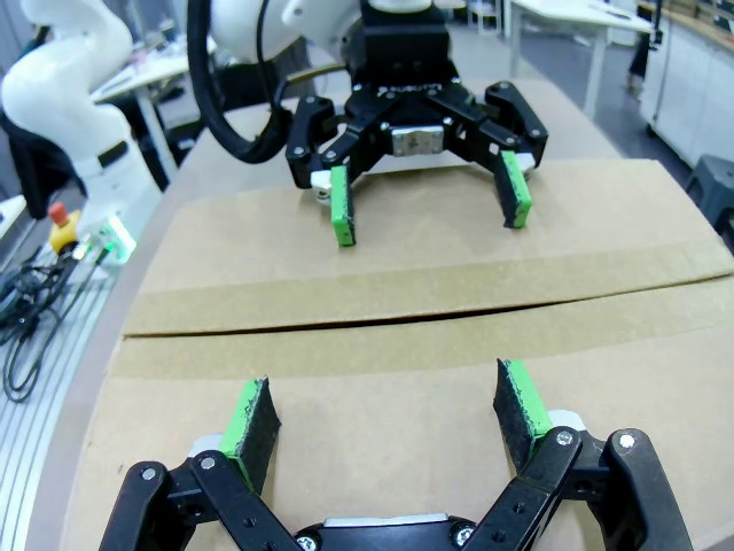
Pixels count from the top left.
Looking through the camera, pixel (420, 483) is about 12.8cm away.
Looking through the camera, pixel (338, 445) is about 14.2cm away.
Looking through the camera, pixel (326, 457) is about 14.0cm away.
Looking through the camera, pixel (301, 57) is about 187.8cm away.
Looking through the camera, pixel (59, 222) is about 65.8cm away.
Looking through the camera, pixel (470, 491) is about 12.4cm away.
